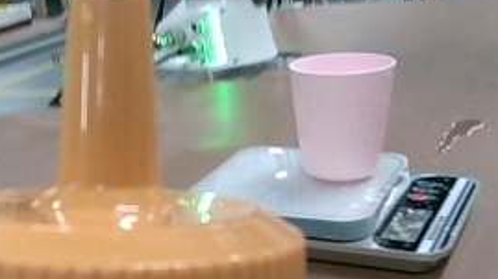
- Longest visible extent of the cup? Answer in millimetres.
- ~100 millimeters.
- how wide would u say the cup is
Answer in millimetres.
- ~66 millimeters.
